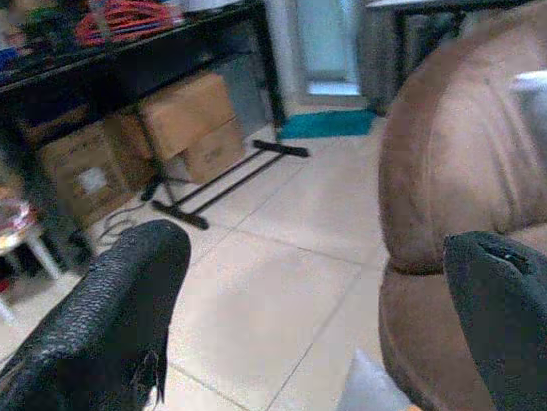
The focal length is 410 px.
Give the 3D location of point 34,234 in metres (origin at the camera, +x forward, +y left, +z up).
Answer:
(1.420, 0.826, -0.101)

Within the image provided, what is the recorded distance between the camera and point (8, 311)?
138.7 cm

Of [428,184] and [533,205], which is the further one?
[533,205]

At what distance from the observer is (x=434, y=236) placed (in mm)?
629

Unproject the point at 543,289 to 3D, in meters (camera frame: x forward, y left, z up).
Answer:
(0.068, -0.047, -0.014)

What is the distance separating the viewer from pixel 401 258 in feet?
2.218

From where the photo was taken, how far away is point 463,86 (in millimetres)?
643

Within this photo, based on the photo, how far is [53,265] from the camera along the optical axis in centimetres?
151.4

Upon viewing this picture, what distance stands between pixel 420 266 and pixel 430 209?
0.112 m

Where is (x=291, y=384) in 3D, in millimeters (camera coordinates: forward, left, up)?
(979, -45, -439)

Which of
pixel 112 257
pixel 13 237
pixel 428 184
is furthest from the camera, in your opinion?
pixel 13 237

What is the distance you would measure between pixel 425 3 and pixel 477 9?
0.373ft

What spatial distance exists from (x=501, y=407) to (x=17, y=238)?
4.961 feet

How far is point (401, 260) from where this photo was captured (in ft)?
2.234

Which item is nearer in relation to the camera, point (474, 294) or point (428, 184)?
point (474, 294)

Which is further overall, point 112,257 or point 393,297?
point 393,297

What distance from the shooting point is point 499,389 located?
7.8 cm

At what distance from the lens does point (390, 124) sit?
25.84 inches

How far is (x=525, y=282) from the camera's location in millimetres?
70

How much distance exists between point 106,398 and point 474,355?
7.5cm

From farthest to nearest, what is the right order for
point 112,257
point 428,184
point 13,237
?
1. point 13,237
2. point 428,184
3. point 112,257

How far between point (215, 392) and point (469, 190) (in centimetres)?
76.4

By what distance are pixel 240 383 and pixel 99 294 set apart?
104.1cm
